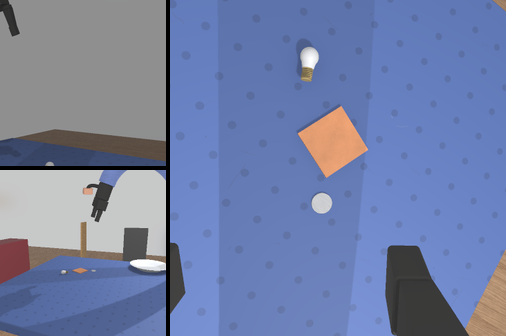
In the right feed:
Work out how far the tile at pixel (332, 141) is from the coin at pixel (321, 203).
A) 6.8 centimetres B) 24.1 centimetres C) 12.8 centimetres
A

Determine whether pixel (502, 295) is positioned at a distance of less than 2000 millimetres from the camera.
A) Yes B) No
A

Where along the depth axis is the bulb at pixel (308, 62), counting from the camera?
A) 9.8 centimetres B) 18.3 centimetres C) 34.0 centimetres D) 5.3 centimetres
C

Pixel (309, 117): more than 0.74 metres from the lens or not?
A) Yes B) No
B

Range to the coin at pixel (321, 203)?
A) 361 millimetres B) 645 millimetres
A

